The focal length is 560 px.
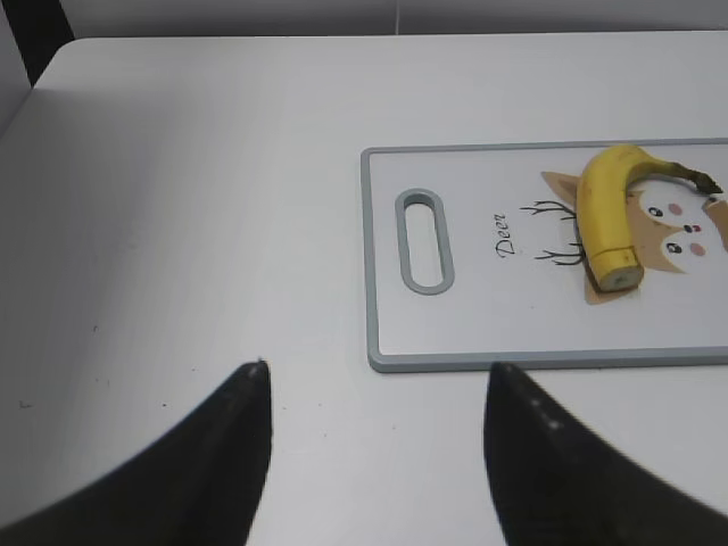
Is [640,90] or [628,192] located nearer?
[628,192]

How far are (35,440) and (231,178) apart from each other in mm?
258

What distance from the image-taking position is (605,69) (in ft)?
2.040

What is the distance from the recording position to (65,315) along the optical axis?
41.5 centimetres

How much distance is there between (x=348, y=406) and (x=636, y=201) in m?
0.302

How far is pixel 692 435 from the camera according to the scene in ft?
1.173

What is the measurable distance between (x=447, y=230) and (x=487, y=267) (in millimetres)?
48

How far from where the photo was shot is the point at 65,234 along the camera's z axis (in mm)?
466

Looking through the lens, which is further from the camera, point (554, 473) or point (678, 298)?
point (678, 298)

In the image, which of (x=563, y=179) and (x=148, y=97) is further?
(x=148, y=97)

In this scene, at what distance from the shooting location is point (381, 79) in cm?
61.1

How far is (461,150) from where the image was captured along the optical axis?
0.526 meters

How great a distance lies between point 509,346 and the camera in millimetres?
391

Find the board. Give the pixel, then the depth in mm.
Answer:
[455,331], 399 mm

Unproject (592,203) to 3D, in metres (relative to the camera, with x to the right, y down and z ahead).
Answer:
(0.176, -0.040, 0.440)

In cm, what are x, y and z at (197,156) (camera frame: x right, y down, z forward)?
(-16.1, -9.3, 53.0)

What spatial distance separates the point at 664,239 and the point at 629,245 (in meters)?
0.065

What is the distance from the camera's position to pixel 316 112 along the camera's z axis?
57.4 centimetres
